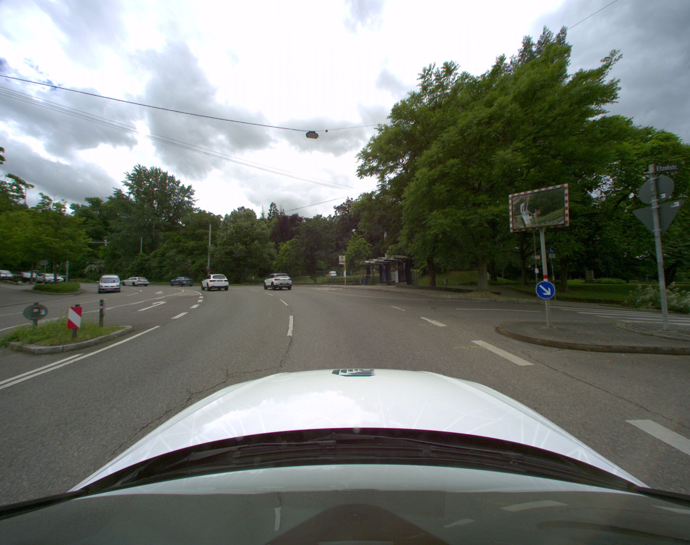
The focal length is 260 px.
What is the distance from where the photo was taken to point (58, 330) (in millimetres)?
6107

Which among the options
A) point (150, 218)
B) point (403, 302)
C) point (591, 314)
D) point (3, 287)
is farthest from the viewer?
point (150, 218)

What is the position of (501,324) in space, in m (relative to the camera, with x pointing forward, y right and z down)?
(6.57, 3.87, 1.34)

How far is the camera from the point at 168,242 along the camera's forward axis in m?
52.2

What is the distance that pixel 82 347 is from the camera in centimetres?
590

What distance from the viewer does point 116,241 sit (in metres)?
54.9

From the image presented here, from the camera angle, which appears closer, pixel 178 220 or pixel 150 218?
pixel 150 218

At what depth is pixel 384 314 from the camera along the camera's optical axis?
30.9ft

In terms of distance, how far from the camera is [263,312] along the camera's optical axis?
1042cm

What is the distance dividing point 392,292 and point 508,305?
793 cm

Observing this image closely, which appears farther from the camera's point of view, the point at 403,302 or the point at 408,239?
the point at 408,239

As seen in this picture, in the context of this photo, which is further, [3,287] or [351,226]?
[351,226]

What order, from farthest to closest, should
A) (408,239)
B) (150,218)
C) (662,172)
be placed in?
(150,218) → (408,239) → (662,172)

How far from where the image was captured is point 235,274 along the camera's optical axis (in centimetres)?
5022

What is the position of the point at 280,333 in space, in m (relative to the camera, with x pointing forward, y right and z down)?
(6.94, -1.88, 1.64)

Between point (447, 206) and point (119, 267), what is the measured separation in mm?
68841

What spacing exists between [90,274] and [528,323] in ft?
267

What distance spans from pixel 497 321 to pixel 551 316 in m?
2.33

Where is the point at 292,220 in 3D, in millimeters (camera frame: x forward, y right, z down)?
(65816, -14722, -12612)

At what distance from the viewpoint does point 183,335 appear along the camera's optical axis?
22.2 feet

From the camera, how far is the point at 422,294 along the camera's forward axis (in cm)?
1596

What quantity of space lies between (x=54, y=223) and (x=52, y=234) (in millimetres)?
1495

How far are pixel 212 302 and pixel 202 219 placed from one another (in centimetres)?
4486
